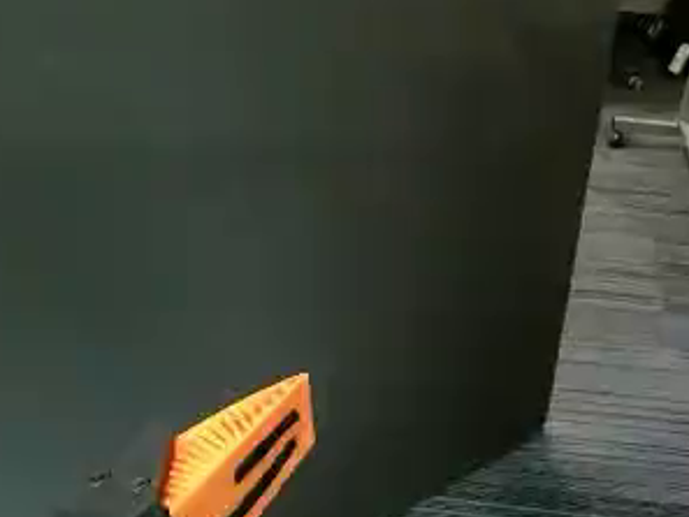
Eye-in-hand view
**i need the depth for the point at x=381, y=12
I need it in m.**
It's 0.529 metres away.

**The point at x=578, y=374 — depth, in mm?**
That's 1252 millimetres.

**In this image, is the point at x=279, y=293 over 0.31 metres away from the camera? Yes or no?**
yes

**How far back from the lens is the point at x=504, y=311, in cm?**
About 86.9 centimetres.

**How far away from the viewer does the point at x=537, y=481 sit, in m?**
Maybe 1.085 metres.

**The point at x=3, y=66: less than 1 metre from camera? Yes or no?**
yes

